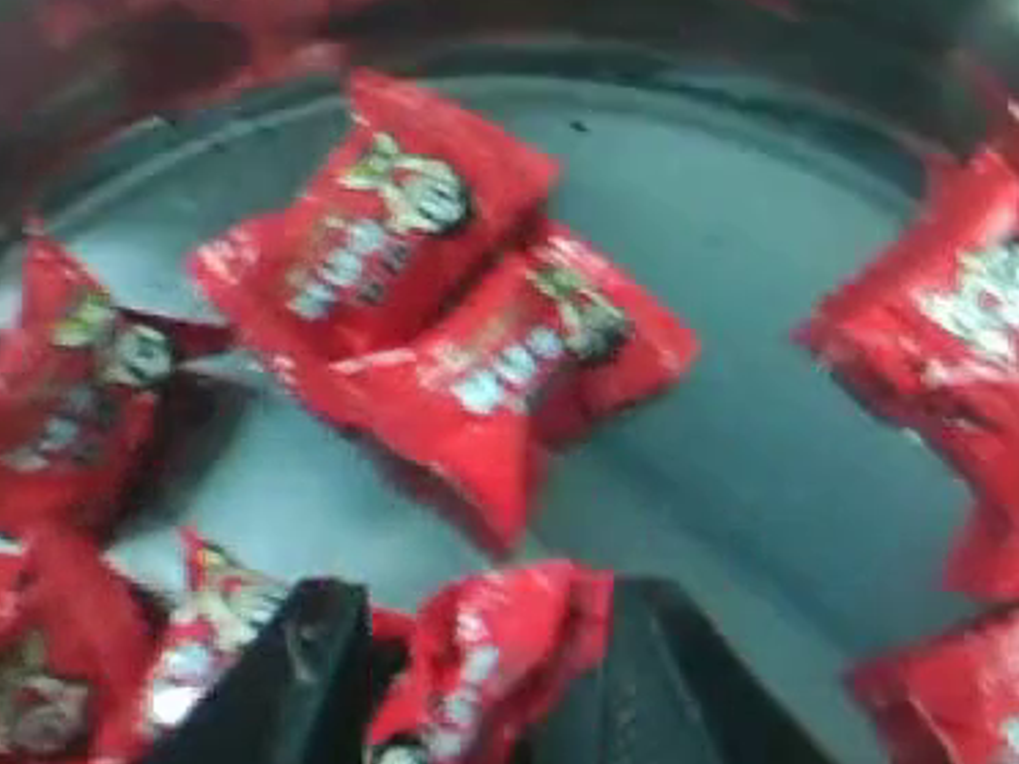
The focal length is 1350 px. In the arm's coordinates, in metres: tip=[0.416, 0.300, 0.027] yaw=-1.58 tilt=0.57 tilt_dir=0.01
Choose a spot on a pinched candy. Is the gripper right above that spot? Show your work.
Pinched candy: at (962, 332)
Where the gripper would land: (494, 665)
Gap right in the image: about 0.056 m
Gap up in the image: about 0.039 m
Image right, in the arm's axes = (cos(yaw), sin(yaw)) = (cos(-1.58), sin(-1.58)) = (-0.009, -1.000)
Image up, in the arm's axes = (-sin(yaw), cos(yaw)) = (1.000, -0.009)
Move = gap right * image right + gap up * image up = 0.056 * (-0.009, -1.000) + 0.039 * (1.000, -0.009) = (0.038, -0.056) m
Target = tip + move = (0.416, 0.300) + (0.038, -0.056) = (0.454, 0.244) m
Length of the move = sqrt(0.038^2 + (-0.056)^2) = 0.068 m
Lined up (within 0.02 m)? 0.068 >= 0.02, so no
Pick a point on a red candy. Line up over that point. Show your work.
Red candy: at (554, 343)
Where the gripper would land: (494, 665)
Gap right in the image: about 0.006 m
Gap up in the image: about 0.035 m
Image right, in the arm's axes = (cos(yaw), sin(yaw)) = (cos(-1.58), sin(-1.58)) = (-0.009, -1.000)
Image up, in the arm's axes = (-sin(yaw), cos(yaw)) = (1.000, -0.009)
Move = gap right * image right + gap up * image up = 0.006 * (-0.009, -1.000) + 0.035 * (1.000, -0.009) = (0.035, -0.006) m
Target = tip + move = (0.416, 0.300) + (0.035, -0.006) = (0.451, 0.294) m
Length of the move = sqrt(0.035^2 + (-0.006)^2) = 0.036 m
Lined up before the move (within 0.02 m)? 0.036 >= 0.02, so no
